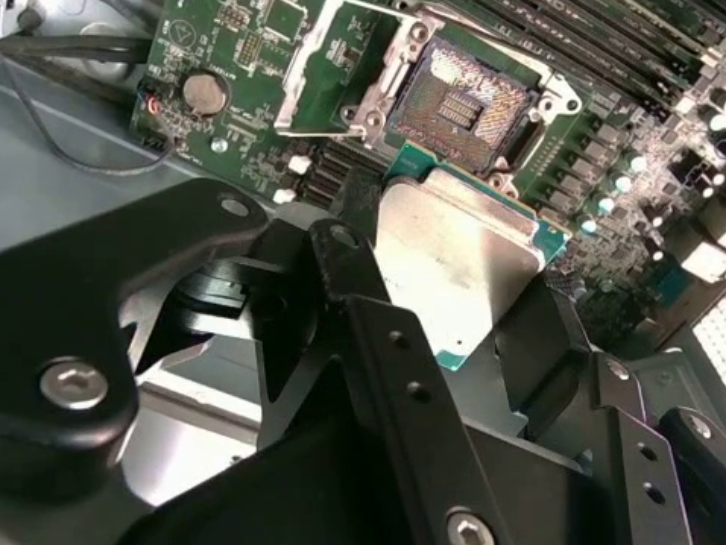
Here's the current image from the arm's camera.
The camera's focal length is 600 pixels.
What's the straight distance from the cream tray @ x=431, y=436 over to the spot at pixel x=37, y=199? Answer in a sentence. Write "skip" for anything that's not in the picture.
skip
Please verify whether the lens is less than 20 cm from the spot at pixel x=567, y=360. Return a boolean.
true
